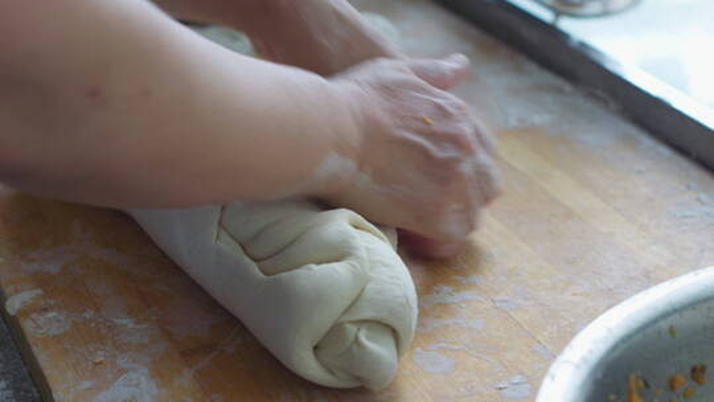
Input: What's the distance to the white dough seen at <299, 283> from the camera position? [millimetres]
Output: Around 756 mm.
